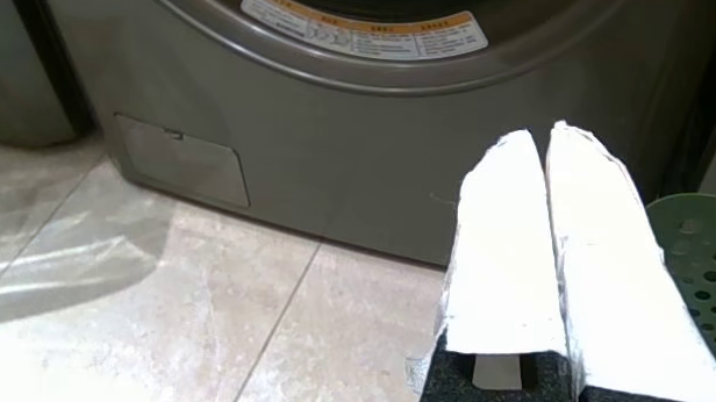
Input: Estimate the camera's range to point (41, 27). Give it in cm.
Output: About 97.0 cm.
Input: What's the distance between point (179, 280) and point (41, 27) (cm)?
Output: The distance is about 34.9 cm.
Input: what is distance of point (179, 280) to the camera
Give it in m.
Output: About 0.981 m.
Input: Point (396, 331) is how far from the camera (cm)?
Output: It's roughly 91.6 cm from the lens.
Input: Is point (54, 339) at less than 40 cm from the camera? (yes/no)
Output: no
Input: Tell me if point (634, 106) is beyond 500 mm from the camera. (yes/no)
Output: yes
